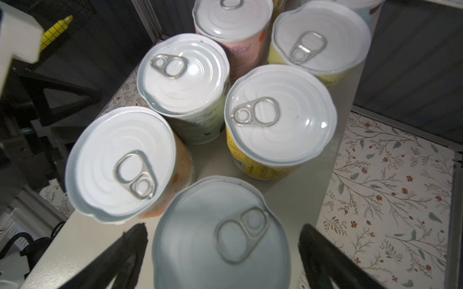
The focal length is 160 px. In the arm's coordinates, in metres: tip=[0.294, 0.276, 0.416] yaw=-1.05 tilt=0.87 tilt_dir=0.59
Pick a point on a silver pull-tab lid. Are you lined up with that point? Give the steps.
Silver pull-tab lid: at (195, 250)
Where the gripper would land if it went straight down: (221, 233)
Error right in the image ~ -0.014 m
Error up in the image ~ -0.008 m
Image right, in the arm's axes = (cos(yaw), sin(yaw)) = (cos(-1.05), sin(-1.05)) = (0.498, -0.867)
Image up, in the arm's axes = (-sin(yaw), cos(yaw)) = (0.867, 0.498)
Move = error right * image right + error up * image up = -0.014 * (0.498, -0.867) + (-0.008) * (0.867, 0.498) = (-0.014, 0.008) m
Goal = tip + move = (0.294, 0.276) + (-0.014, 0.008) = (0.280, 0.284) m
Length of the move = sqrt((-0.014)**2 + 0.008**2) = 0.016 m
Lined up (within 0.02 m)? 0.016 < 0.02, so yes
